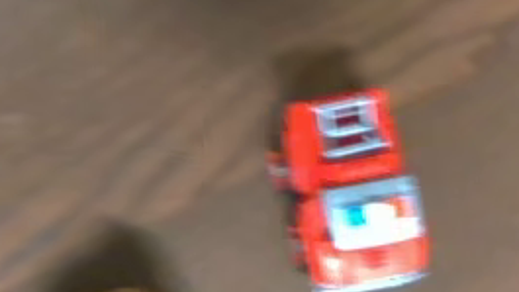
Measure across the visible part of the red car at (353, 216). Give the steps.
True span ~ 9.1 cm
Opposite edges: (321, 100), (374, 288)
Span in the image = sqrt((374 - 321)**2 + (288 - 100)**2) = 195 px
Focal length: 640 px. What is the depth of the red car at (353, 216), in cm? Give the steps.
Depth = focal length * true span / span in the image = 640 * 9.1 / 195 = 29.9 cm
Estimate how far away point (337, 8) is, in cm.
38.0
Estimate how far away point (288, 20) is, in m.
0.380
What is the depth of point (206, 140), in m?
0.362
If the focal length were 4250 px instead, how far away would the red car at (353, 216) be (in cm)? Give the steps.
Depth = focal length * true span / span in the image = 4250 * 9.1 / 195 = 198.3 cm
